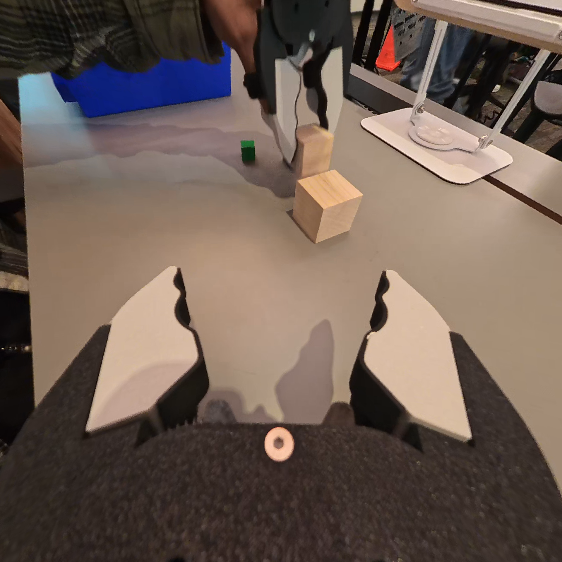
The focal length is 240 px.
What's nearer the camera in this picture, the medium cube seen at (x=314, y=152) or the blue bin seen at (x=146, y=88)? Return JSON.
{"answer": "medium cube"}

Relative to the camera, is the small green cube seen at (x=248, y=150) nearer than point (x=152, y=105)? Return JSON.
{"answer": true}

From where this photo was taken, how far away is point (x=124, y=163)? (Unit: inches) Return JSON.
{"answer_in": 13}

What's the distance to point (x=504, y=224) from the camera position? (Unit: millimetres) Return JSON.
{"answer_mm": 306}

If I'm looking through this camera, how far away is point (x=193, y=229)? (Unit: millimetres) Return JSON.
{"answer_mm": 274}

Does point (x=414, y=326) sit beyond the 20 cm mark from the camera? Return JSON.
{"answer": false}

